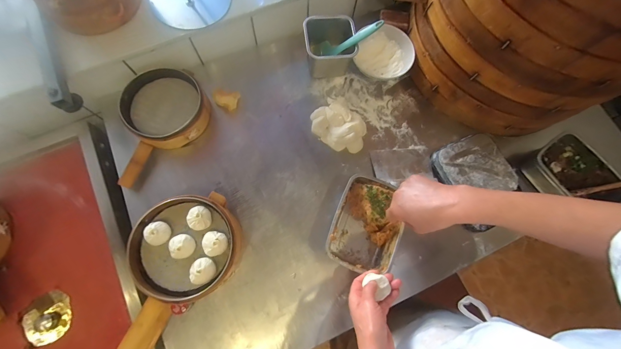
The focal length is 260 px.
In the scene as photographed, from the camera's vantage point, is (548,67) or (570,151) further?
(570,151)

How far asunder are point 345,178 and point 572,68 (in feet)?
1.409

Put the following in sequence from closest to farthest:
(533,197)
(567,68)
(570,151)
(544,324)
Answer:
1. (533,197)
2. (567,68)
3. (570,151)
4. (544,324)

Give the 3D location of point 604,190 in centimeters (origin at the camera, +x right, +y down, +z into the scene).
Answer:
(66.2, 3.6, 59.3)

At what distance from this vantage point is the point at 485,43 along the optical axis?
0.474m

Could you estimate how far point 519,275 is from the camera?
1.324 meters

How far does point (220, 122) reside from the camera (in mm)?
649

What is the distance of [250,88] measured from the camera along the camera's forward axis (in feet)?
2.174

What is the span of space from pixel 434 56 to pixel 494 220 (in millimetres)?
412

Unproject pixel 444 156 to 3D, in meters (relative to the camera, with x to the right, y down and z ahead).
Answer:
(0.308, -0.042, 0.605)

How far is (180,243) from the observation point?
46.3 cm

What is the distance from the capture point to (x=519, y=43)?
429mm

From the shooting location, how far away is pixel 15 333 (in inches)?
20.52

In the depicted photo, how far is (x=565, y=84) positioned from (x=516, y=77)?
76 mm

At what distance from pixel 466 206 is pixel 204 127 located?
55.0cm

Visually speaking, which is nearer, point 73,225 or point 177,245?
point 177,245

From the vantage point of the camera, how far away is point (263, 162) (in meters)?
0.616

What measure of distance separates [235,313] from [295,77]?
1.842 feet

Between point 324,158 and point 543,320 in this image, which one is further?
point 543,320

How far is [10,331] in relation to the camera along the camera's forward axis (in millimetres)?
519

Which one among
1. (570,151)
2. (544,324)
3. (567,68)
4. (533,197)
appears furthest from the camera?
(544,324)

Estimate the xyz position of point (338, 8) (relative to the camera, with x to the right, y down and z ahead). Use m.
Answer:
(0.074, -0.439, 0.695)

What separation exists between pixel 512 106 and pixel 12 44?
1037mm
